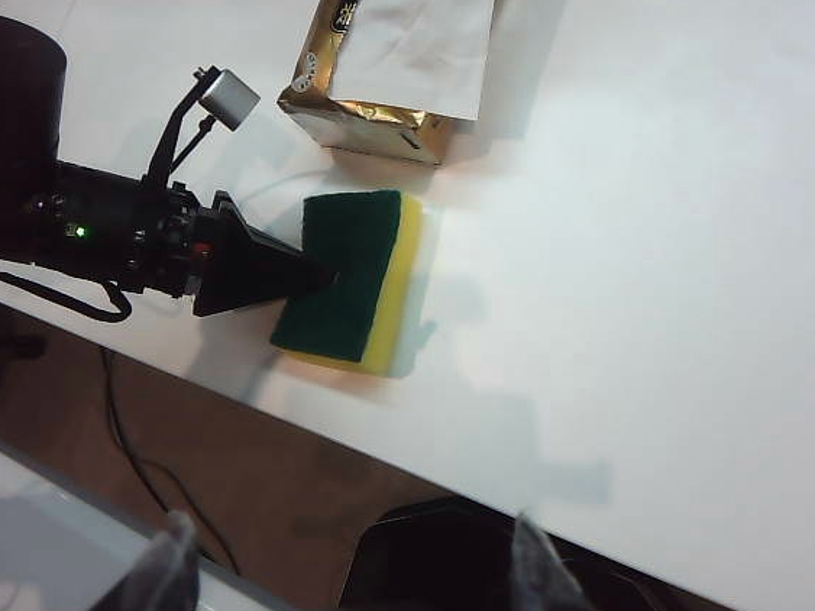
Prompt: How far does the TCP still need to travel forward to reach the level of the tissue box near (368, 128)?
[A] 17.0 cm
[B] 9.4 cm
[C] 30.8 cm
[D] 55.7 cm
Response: [C] 30.8 cm

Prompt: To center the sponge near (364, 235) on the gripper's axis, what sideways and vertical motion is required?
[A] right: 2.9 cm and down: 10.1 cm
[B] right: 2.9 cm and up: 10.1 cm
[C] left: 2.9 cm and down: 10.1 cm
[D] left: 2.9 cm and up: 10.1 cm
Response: [C] left: 2.9 cm and down: 10.1 cm

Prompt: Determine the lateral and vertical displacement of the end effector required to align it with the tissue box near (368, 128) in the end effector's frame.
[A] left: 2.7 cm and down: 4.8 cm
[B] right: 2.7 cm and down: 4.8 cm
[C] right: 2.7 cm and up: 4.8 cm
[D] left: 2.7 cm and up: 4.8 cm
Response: [A] left: 2.7 cm and down: 4.8 cm

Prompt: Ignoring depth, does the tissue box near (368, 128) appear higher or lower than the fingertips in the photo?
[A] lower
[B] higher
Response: [B] higher

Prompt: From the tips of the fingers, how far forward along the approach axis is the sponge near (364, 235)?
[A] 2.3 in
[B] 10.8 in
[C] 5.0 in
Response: [B] 10.8 in

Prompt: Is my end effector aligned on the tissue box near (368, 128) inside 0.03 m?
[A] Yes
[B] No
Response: [B] No

